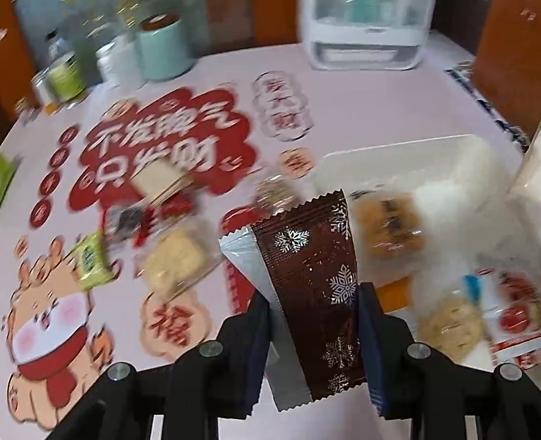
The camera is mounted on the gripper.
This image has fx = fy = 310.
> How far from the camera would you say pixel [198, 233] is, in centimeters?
Approximately 37.7 cm.
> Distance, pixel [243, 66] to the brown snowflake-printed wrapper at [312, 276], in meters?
Roughly 0.614 m in a straight line.
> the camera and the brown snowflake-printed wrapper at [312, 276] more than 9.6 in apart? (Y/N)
N.
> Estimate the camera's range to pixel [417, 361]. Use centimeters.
The depth is 6.8 cm.
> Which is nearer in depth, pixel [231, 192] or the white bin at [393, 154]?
The white bin at [393, 154], I think.
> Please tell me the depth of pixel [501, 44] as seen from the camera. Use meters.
Close to 1.360 m.
